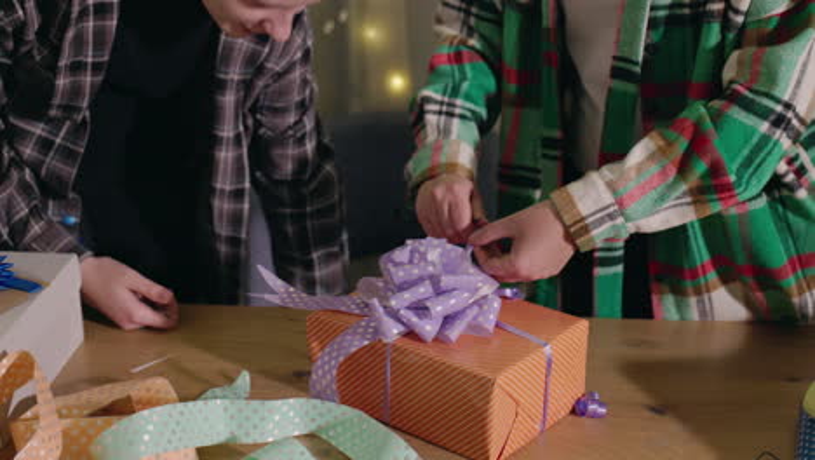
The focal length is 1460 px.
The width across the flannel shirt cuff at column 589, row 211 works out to nine centimetres.
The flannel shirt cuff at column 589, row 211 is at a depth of one hundred seventy-six centimetres.
